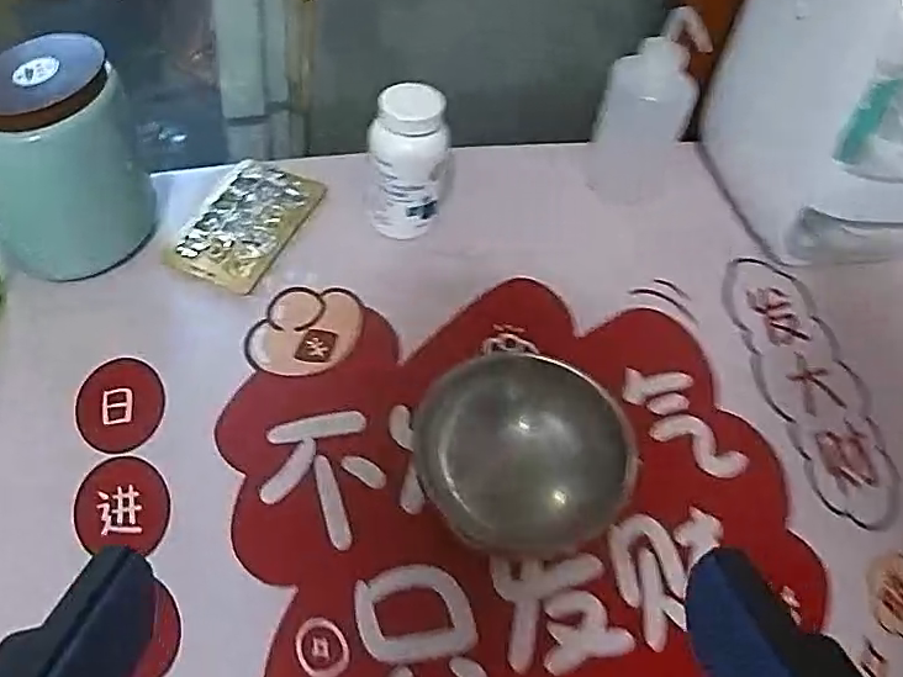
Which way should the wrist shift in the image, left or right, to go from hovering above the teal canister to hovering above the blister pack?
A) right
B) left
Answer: A
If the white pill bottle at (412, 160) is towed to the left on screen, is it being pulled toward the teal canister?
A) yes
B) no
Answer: A
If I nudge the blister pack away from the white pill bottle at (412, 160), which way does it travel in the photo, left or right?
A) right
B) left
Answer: B
